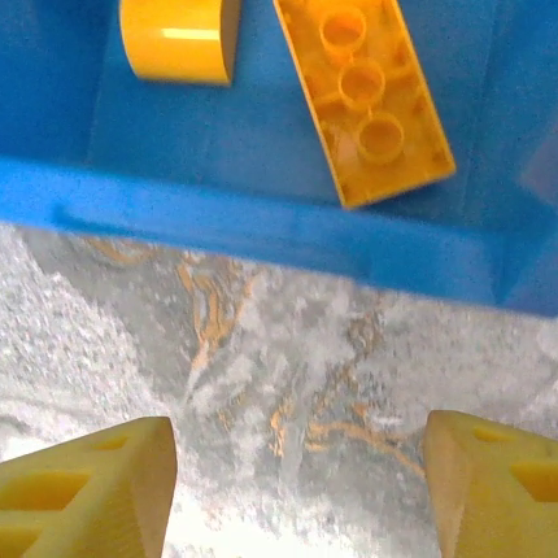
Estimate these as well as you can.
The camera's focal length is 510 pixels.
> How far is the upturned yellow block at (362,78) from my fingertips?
The fingertips are 96 mm from the upturned yellow block at (362,78).
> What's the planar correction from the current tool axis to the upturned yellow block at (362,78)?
Aligning the claw with the upturned yellow block at (362,78) in the tool frame takes 18 mm right and 54 mm up.
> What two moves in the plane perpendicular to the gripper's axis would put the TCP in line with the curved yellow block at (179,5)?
In the gripper's own frame, pointing the fingers straight at the curved yellow block at (179,5) calls for a shift of 34 mm left and 73 mm up.
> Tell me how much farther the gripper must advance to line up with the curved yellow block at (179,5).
Approx. 93 mm.
